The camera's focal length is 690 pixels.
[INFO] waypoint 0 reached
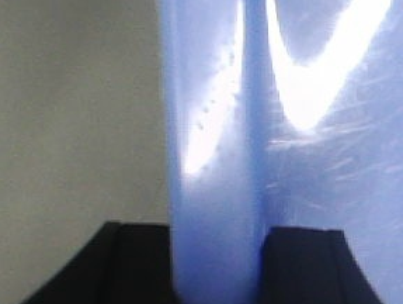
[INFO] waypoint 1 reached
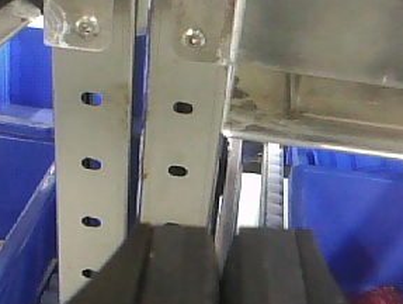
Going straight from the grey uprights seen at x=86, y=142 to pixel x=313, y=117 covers 17.8 cm.
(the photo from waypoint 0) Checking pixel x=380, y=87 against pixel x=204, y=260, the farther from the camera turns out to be pixel x=380, y=87.
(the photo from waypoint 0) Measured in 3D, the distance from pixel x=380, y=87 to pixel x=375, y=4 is 1.8 cm.
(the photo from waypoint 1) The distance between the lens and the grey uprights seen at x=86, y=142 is 43.7 cm.
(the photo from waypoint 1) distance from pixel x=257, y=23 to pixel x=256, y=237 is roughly 14.9 cm
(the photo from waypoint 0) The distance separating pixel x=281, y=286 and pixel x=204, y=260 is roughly 1.2 cm.
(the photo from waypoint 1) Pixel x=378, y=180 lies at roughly 87.6 cm from the camera.
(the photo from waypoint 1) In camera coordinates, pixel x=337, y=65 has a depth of 24.6 cm.
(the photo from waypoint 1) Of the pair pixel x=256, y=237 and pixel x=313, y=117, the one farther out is pixel x=313, y=117.
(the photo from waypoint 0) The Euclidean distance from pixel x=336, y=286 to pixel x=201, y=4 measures 4.2 cm.
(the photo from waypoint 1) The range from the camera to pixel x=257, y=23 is 24.7 cm.
